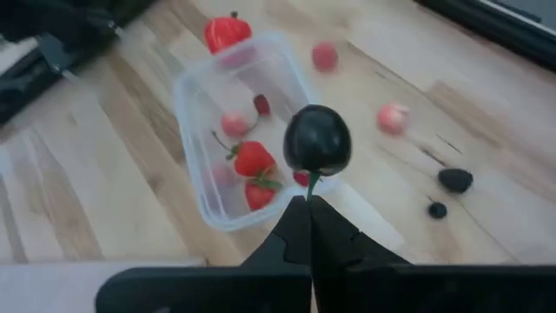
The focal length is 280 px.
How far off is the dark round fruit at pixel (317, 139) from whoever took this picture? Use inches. 3.8 in
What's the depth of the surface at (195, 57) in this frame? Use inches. 16.2 in
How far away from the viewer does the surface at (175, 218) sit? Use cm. 32.5 cm
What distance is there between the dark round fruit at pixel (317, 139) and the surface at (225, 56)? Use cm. 22.2 cm
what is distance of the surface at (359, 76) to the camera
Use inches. 13.2 in
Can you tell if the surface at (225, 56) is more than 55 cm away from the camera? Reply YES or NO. NO
